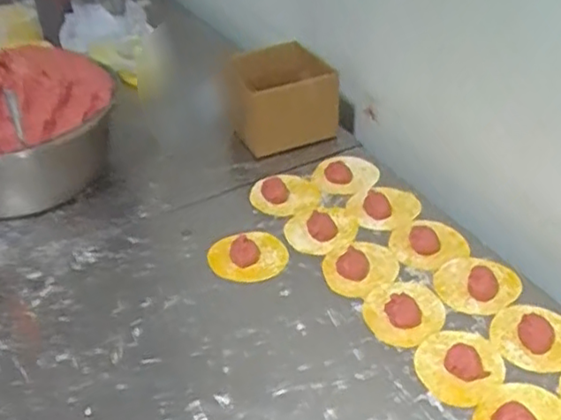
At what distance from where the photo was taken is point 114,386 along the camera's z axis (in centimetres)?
63.7

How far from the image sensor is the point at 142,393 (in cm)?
63.1

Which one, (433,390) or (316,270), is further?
(316,270)

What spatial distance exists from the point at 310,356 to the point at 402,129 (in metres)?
0.396

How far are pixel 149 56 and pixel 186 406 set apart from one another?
2.494 ft

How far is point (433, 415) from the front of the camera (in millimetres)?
595

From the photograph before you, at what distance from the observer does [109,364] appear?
65.3cm

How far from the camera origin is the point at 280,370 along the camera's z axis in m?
0.639

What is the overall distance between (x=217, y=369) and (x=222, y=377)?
0.035 ft

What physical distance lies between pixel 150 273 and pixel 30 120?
224mm

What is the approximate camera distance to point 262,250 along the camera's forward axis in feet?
2.494

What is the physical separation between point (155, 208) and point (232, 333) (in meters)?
0.231

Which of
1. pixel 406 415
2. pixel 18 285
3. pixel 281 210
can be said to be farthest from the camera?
pixel 281 210

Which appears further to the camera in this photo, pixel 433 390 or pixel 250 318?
pixel 250 318

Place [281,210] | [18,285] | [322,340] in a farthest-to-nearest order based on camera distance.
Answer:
[281,210]
[18,285]
[322,340]

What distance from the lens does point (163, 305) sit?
28.17 inches

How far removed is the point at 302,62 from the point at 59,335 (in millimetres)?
446

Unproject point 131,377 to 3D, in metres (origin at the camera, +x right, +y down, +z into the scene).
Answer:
(-0.144, 0.161, 0.646)

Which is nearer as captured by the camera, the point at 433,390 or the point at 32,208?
the point at 433,390

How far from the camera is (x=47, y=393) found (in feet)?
2.089

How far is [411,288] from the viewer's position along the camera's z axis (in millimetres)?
713

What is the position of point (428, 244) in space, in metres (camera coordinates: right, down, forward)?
(0.168, 0.039, 0.756)

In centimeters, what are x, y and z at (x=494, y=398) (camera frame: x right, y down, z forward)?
(19.3, 17.0, 60.3)
